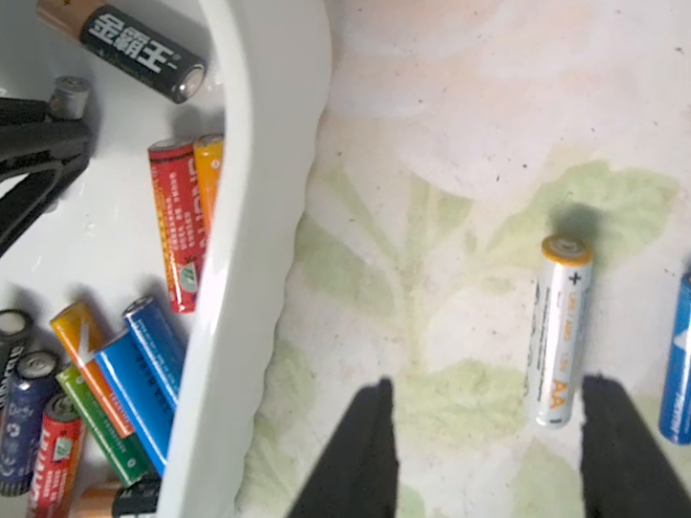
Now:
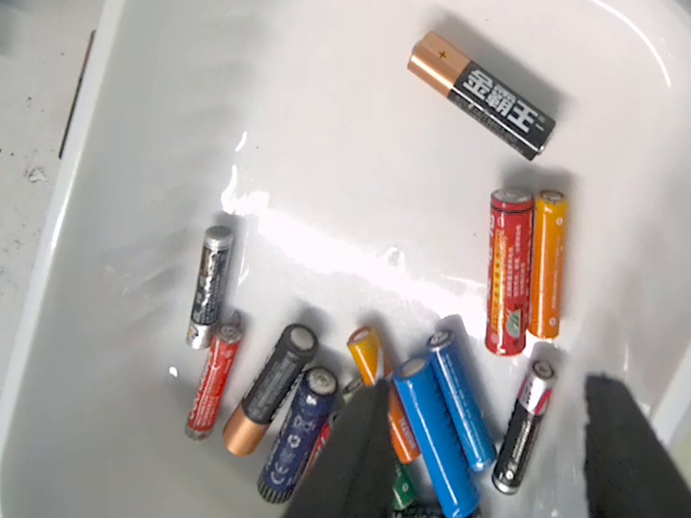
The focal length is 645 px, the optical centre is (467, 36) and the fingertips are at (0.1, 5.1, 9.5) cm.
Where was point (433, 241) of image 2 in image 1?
[118, 203]
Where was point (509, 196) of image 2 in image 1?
[170, 144]
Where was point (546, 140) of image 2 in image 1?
[184, 78]
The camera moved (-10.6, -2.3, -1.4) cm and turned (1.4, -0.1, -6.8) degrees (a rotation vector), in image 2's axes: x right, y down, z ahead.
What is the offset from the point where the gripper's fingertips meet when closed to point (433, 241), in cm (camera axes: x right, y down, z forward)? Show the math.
Same point in image 1: (118, 203)
Lens distortion: small
Without the rotation = (118, 203) rotated by (-1.4, 0.1, 6.8) degrees = (99, 177)
Disparity in x = 99 - 433 = -334 px
Pixels from centre = 99 - 467 = -368 px
Depth = (focal length * move right - pixels from centre * move ahead) / disparity = (645 * (-10.6) - (-368) * (-1.4)) / (-334) = (-6837 - 515.2) / (-334) = -7352.2 / (-334) = 22.0 cm
Right of the camera ≈ -1.2 cm
Down from the camera ≈ 6.5 cm
From the fingertips = (right, down, depth) - fingertips = (-1.2, 6.5, 22.0) - (0.1, 5.1, 9.5) = (-1.3, 1.4, 12.5) cm
Between the fingers? no
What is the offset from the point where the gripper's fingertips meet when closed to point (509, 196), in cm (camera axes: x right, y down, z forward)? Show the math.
Same point in image 1: (170, 144)
Lens distortion: small
Without the rotation = (170, 144) rotated by (-1.4, 0.1, 6.8) degrees = (159, 124)
Disparity in x = 159 - 509 = -350 px
Pixels from centre = 159 - 467 = -308 px
Depth = (focal length * move right - pixels from centre * move ahead) / disparity = (645 * (-10.6) - (-308) * (-1.4)) / (-350) = (-6837 - 431.2) / (-350) = -7268.2 / (-350) = 20.8 cm
Right of the camera ≈ 1.4 cm
Down from the camera ≈ 4.8 cm
From the fingertips = (right, down, depth) - fingertips = (1.4, 4.8, 20.8) - (0.1, 5.1, 9.5) = (1.3, -0.3, 11.3) cm
Between the fingers? no
